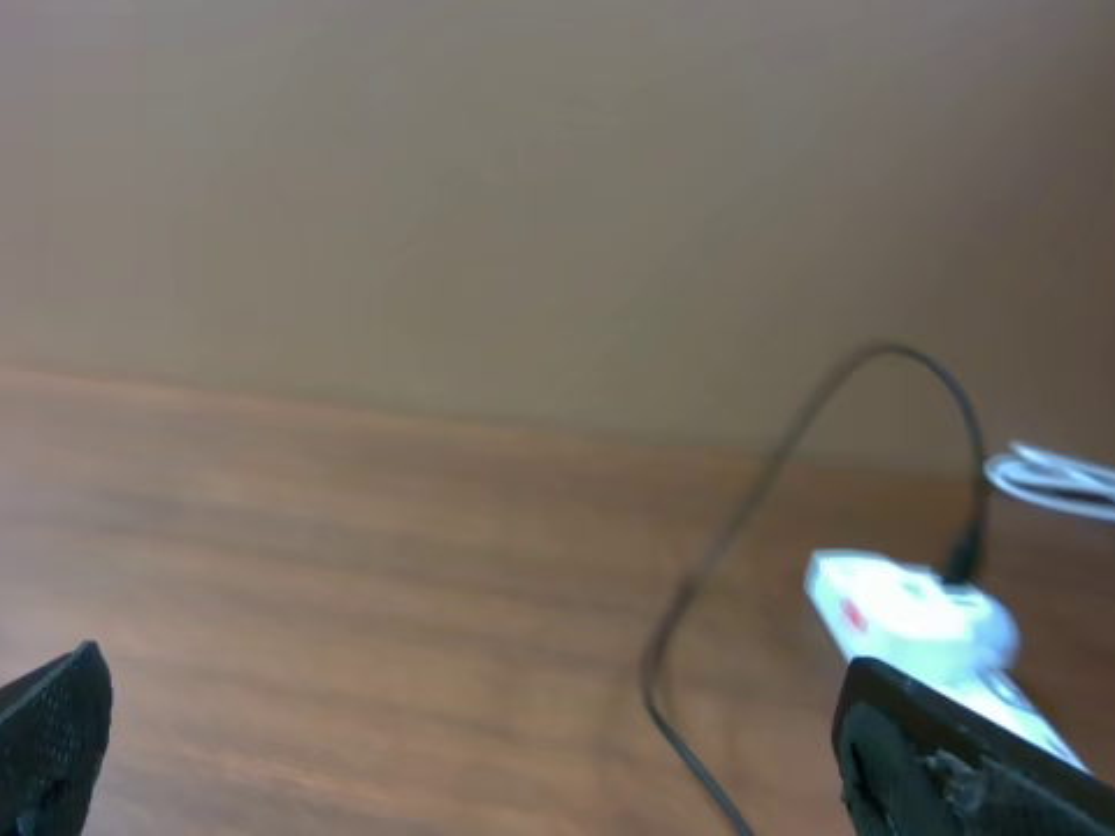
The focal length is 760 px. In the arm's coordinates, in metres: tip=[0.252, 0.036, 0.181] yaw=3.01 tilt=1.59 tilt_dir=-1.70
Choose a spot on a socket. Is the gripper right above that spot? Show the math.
Socket: at (911, 616)
Spot straight below the gripper: below the picture
Error right in the picture ≈ 0.204 m
Error up in the picture ≈ 0.204 m
Picture right, in the arm's axes = (cos(yaw), sin(yaw)) = (cos(3.01), sin(3.01)) = (-0.991, 0.131)
Picture up, in the arm's axes = (-sin(yaw), cos(yaw)) = (-0.131, -0.991)
Move = error right × picture right + error up × picture up = 0.204 × (-0.991, 0.131) + 0.204 × (-0.131, -0.991) = (-0.229, -0.175) m
New position = tip + move = (0.252, 0.036) + (-0.229, -0.175) = (0.023, -0.139) m
Distance to move = √((-0.229)² + (-0.175)²) = 0.288 m
Lined up (within 0.02 m)? 0.288 ≥ 0.02, so no
